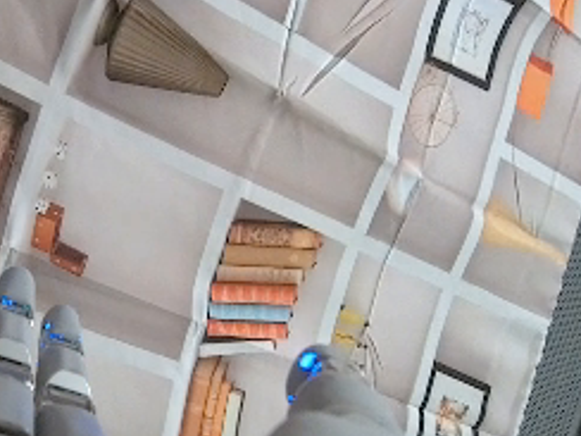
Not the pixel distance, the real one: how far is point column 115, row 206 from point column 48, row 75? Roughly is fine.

Approximately 126 millimetres

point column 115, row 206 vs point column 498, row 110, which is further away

Point column 498, row 110

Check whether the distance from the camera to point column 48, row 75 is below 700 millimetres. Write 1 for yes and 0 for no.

1

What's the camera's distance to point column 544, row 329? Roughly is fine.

Approximately 787 millimetres

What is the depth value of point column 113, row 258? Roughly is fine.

Approximately 487 millimetres

